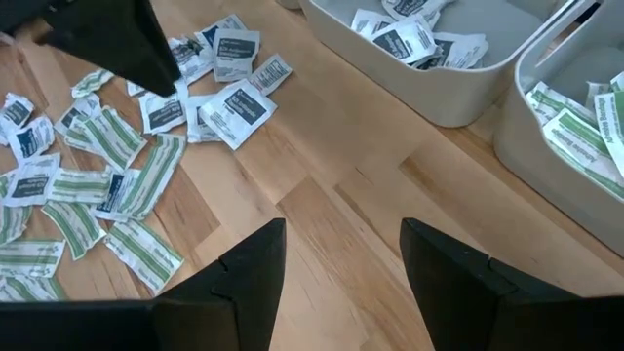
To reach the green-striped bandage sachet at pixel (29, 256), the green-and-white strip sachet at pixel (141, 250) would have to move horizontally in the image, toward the left.
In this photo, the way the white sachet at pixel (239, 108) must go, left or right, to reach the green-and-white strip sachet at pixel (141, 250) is left.
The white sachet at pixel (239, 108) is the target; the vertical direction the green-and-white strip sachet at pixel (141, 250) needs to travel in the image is up.
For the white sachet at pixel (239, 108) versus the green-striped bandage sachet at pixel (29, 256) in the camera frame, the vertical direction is up.
